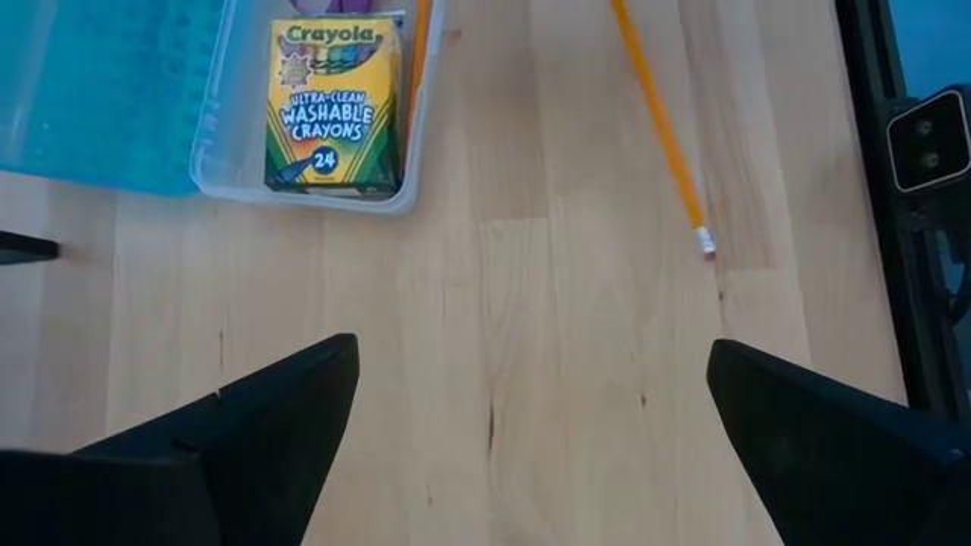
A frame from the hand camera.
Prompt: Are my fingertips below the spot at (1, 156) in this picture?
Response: yes

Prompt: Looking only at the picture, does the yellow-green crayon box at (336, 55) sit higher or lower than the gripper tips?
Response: higher

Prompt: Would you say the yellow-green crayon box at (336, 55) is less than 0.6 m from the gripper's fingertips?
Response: yes

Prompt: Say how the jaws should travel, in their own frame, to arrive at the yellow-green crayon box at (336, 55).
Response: left: 0.098 m, up: 0.080 m, forward: 0.206 m

